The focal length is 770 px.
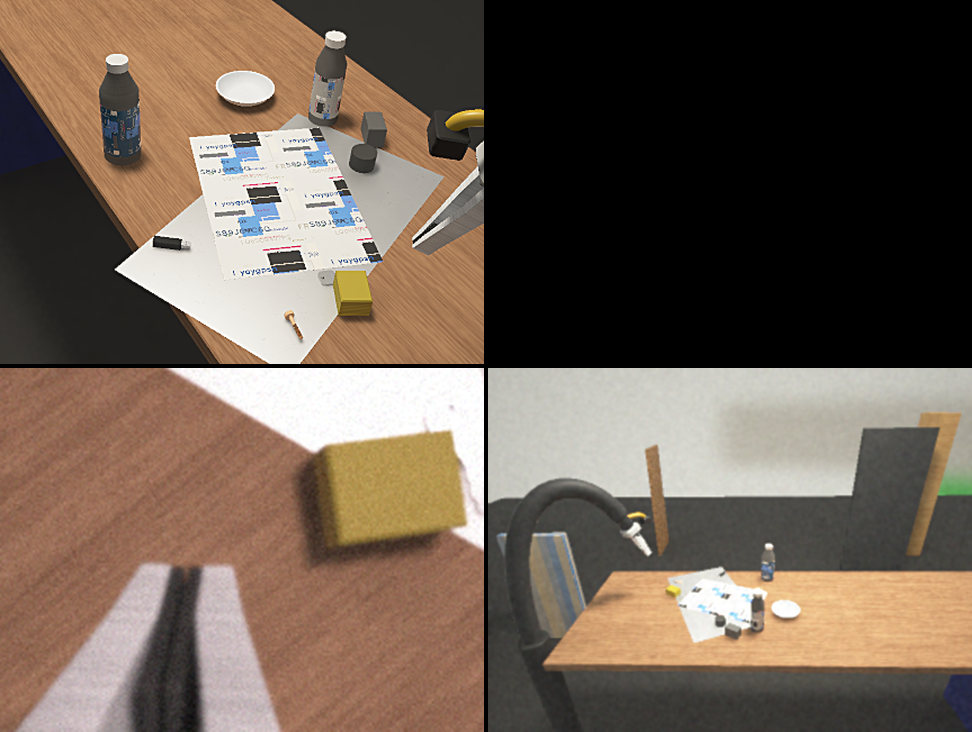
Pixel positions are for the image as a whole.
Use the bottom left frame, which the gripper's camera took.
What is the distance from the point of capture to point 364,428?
0.306 metres

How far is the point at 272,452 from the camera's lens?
0.303m

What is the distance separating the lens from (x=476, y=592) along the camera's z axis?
0.307 meters

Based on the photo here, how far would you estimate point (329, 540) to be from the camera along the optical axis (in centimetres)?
29.3

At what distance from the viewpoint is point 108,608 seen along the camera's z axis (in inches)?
11.69

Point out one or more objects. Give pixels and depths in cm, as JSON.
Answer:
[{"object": "block", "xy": [391, 487], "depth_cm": 27.7}]
